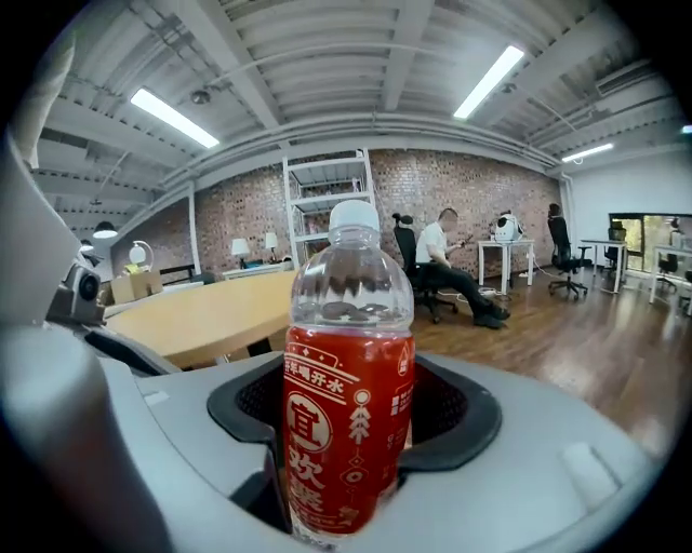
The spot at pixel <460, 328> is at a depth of 130.6cm.
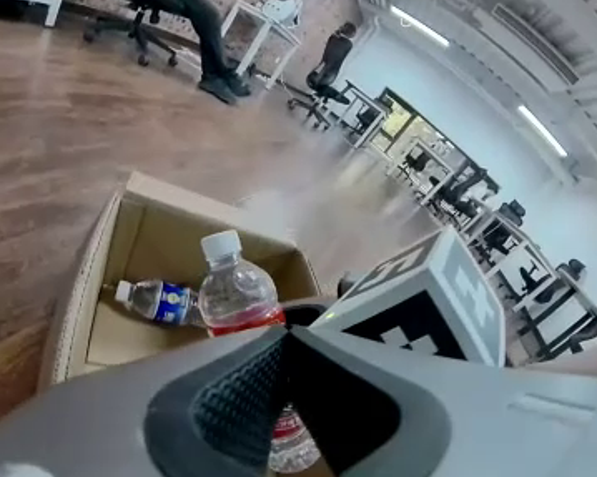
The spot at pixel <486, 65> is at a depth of 357.5cm.
